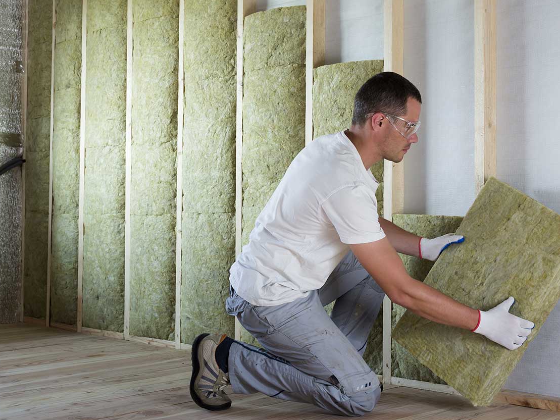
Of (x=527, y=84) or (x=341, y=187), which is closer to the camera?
(x=341, y=187)

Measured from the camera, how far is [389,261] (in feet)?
7.25

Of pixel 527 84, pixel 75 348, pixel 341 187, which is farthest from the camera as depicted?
pixel 75 348

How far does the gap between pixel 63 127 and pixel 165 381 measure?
224cm

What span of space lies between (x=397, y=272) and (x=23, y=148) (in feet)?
11.5

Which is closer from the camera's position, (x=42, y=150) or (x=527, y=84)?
(x=527, y=84)

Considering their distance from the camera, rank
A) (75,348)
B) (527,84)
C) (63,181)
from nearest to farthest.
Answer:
(527,84), (75,348), (63,181)

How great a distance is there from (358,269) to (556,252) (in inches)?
31.3

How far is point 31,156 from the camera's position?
477 cm

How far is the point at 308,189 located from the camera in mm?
2296

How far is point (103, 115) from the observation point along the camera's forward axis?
4268 mm

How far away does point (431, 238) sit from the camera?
2.76 meters

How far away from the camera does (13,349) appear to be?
3.75m

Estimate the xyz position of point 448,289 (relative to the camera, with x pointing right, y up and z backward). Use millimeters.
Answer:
(631, -297, -2495)

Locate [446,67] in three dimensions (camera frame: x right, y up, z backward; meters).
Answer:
(0.73, 0.62, -2.90)

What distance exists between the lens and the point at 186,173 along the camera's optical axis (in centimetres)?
378

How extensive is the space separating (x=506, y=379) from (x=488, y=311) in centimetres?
30

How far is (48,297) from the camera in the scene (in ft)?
14.9

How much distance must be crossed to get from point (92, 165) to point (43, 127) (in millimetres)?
654

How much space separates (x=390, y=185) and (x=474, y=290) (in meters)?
0.66

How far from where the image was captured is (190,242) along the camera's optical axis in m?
3.73

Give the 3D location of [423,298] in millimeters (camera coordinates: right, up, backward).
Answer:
(477, -293, -2202)

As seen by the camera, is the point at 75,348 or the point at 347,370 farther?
the point at 75,348
